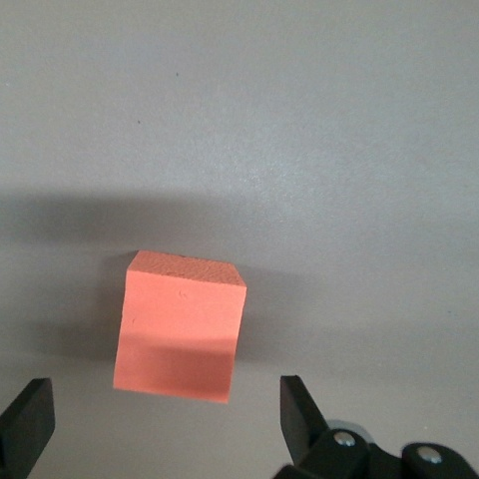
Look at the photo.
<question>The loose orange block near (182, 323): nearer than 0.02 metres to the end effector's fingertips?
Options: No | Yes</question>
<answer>No</answer>
